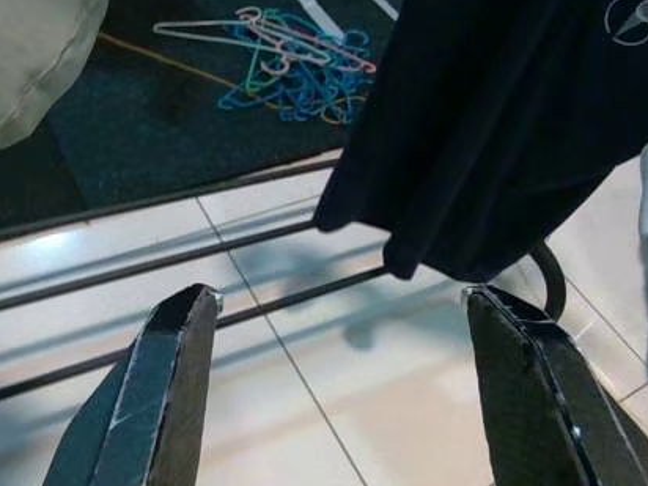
Depth-wise, the spot at pixel x=346, y=271 or the spot at pixel x=79, y=343: which comes first?
The spot at pixel x=79, y=343
depth from camera for the spot at pixel x=348, y=313
Answer in mm.
1027 mm
Roughly how far is the spot at pixel x=346, y=271 from the spot at pixel x=79, y=343 in the actual scene? Answer in mm.
431 mm
